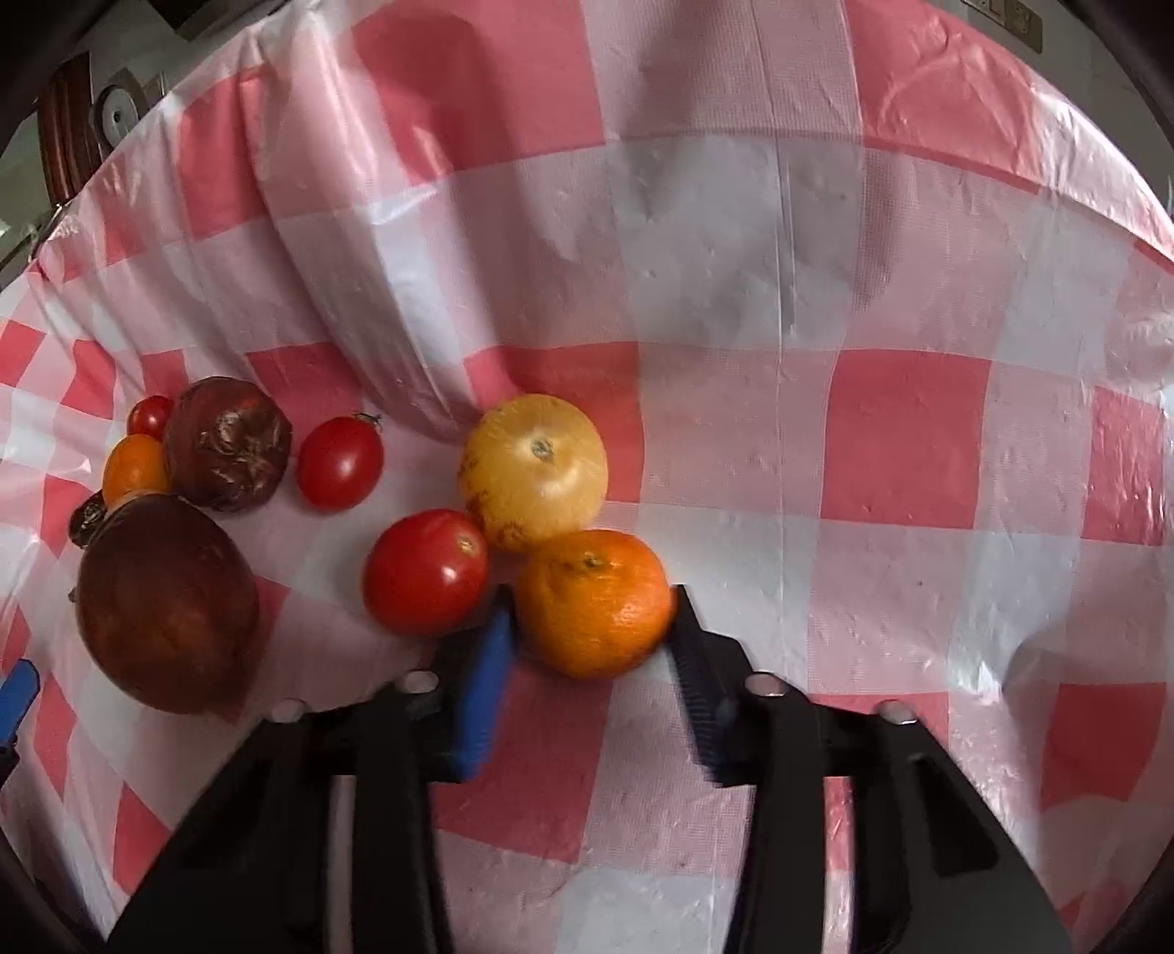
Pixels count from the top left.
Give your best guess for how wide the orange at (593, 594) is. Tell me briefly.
Looks like 37 mm.

